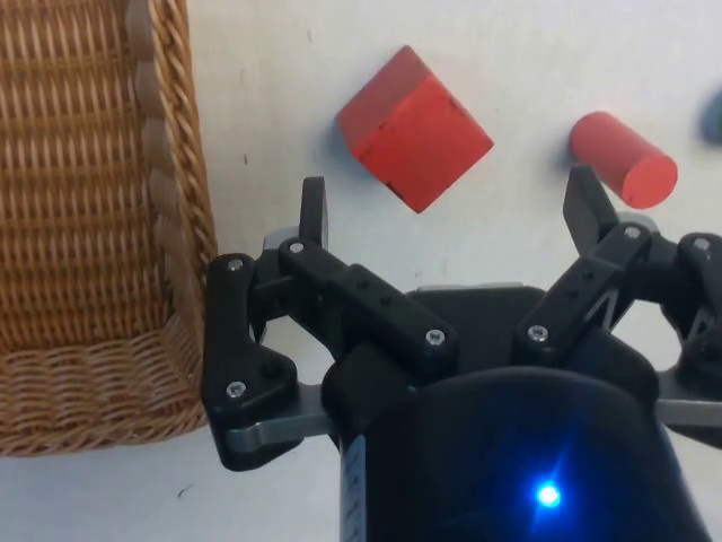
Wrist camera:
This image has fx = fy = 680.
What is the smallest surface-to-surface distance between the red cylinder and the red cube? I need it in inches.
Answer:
~2.5 inches
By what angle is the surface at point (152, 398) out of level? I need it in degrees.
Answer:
~71°
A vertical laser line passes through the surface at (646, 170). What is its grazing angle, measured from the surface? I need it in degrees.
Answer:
~85°
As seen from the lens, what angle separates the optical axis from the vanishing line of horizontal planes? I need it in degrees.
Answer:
~57°
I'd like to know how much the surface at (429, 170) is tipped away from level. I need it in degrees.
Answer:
~1°
